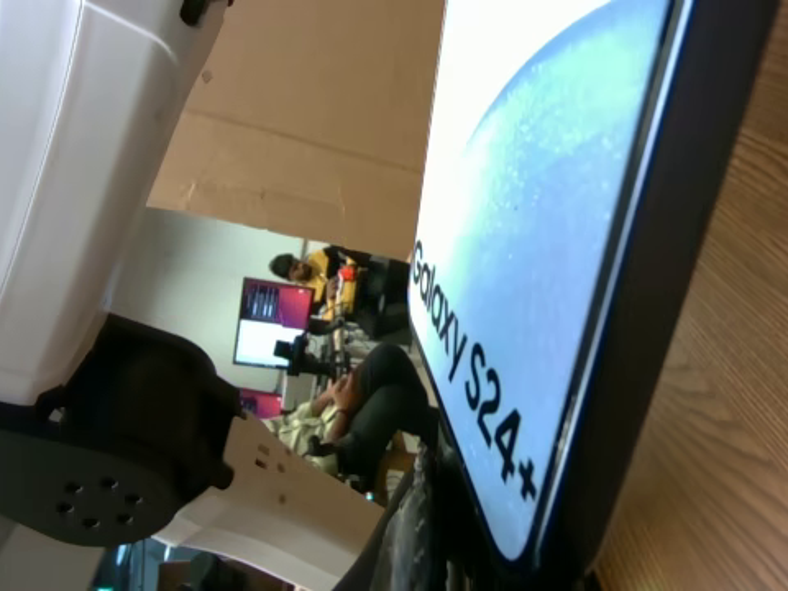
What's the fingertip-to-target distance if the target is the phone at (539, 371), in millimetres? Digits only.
49

